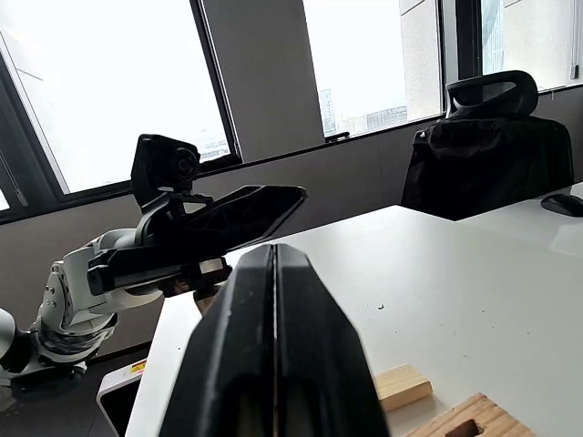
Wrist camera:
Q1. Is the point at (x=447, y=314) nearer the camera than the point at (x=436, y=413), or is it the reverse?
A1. The point at (x=436, y=413)

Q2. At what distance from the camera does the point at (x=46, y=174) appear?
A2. 127.5 cm

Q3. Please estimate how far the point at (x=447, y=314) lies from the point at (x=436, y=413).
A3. 16.4 cm

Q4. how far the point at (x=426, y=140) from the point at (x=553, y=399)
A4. 96.0 cm

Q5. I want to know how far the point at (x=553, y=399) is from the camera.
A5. 26.8 cm

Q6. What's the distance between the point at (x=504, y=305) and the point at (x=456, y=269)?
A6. 11.1 cm

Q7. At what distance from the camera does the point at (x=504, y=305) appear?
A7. 39.9 cm

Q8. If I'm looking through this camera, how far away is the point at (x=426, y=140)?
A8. 103.2 cm

